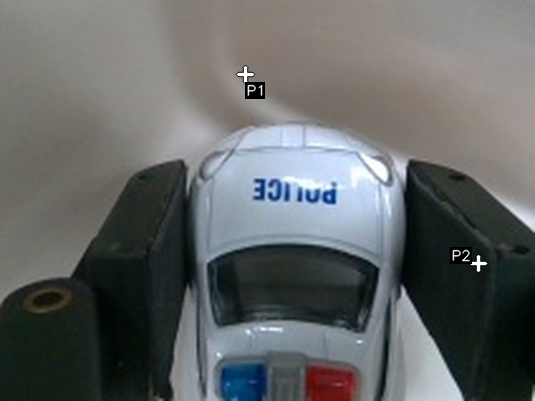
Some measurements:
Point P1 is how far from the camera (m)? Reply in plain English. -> About 0.135 meters from the camera.
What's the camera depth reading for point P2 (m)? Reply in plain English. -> About 0.073 meters.
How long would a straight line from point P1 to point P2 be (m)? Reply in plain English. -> About 0.080 meters apart.
